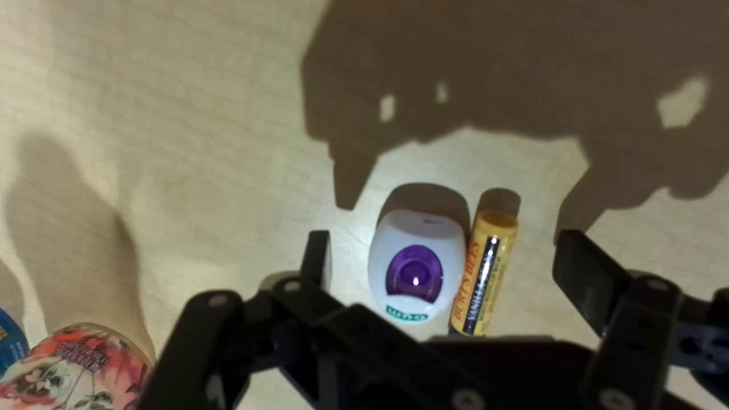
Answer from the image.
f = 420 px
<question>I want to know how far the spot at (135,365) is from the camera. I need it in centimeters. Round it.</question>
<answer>The spot at (135,365) sits about 23 centimeters away.</answer>
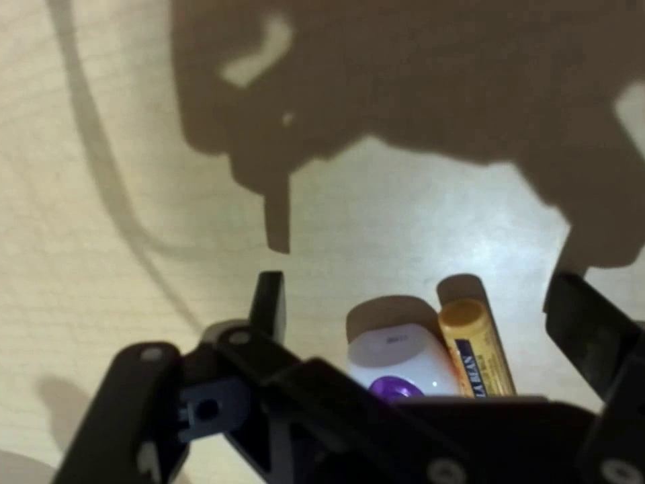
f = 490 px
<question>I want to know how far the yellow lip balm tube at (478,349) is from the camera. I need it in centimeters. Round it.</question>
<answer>The yellow lip balm tube at (478,349) sits about 16 centimeters away.</answer>
